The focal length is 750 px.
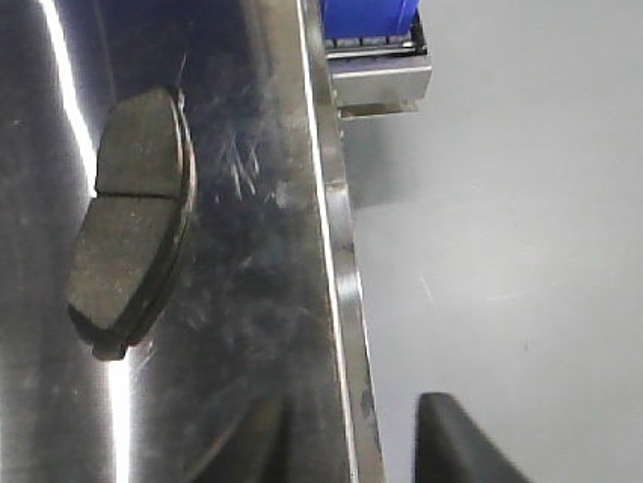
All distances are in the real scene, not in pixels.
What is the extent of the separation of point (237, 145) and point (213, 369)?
0.287ft

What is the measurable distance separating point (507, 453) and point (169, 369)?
0.292 m

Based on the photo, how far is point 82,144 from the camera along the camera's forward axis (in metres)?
0.301

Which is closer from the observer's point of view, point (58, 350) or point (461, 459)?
point (461, 459)

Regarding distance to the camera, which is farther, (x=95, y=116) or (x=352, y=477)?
(x=95, y=116)

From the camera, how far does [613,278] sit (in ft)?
3.712

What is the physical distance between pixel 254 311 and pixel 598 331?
3.095ft

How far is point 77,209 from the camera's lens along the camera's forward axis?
0.290 metres

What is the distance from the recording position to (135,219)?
0.896 feet

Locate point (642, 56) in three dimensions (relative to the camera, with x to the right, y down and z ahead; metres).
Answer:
(0.560, -0.323, 1.300)

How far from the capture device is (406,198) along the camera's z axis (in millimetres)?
1190

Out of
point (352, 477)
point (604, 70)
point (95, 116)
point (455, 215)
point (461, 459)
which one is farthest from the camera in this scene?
point (604, 70)

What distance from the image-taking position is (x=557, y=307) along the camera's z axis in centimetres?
111.5

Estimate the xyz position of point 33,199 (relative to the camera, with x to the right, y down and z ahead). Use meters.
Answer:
(-0.110, -0.016, 0.293)

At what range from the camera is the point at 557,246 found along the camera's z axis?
1.156m

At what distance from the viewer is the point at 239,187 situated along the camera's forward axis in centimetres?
28.5

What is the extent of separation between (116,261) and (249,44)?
0.348 feet

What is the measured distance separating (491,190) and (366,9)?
414 millimetres

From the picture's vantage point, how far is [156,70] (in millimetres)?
310

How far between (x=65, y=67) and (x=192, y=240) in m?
0.099

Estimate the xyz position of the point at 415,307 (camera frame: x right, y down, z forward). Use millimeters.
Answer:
(143, 100, 1118)

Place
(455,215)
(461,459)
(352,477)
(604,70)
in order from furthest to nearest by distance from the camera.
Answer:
1. (604,70)
2. (455,215)
3. (352,477)
4. (461,459)

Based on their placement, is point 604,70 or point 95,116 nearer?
point 95,116
